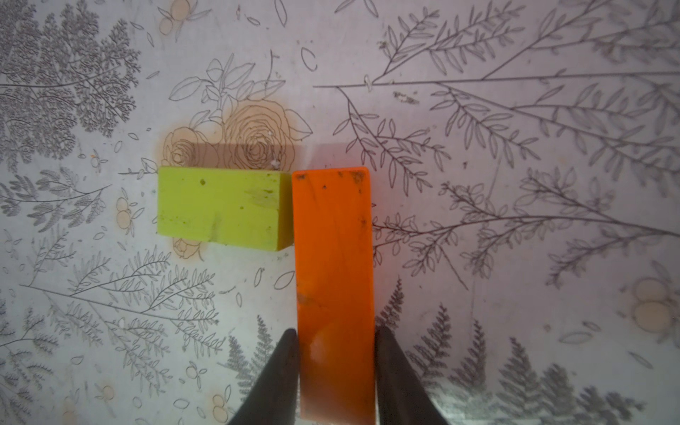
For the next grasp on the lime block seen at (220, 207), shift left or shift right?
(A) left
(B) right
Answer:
(A)
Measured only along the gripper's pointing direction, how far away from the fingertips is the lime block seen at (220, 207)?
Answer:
26 millimetres
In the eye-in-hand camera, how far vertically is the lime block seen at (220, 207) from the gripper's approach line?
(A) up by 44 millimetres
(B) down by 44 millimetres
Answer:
(A)
